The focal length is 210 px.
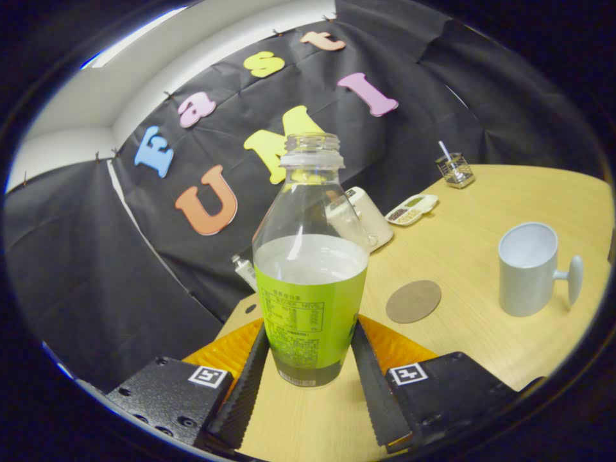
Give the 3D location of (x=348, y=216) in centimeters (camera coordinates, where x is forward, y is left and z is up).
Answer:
(10.0, -2.0, 0.8)

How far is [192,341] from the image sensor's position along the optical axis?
2.476ft

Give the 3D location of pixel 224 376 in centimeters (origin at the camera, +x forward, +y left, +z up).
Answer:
(6.0, 3.6, -7.1)

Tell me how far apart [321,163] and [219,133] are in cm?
95.8

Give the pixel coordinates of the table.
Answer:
(491, 192)

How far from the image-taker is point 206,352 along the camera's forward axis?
0.09 m

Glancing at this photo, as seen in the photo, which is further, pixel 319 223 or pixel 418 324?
pixel 418 324

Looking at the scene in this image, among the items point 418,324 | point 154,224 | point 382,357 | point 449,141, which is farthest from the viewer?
point 154,224

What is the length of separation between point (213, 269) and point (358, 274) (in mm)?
924

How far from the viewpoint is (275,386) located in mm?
244

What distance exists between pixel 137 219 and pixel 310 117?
1.05 m

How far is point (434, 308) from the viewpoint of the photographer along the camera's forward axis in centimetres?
24.6

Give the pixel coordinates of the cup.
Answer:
(528, 267)

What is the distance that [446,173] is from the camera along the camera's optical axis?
53.5 centimetres

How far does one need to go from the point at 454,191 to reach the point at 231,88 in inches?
43.40

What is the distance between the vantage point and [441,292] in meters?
0.27

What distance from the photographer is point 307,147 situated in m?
0.10

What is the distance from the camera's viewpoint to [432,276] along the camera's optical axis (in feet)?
1.04

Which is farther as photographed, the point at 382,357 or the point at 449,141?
the point at 449,141

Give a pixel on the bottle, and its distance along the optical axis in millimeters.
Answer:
(310, 269), 90 millimeters
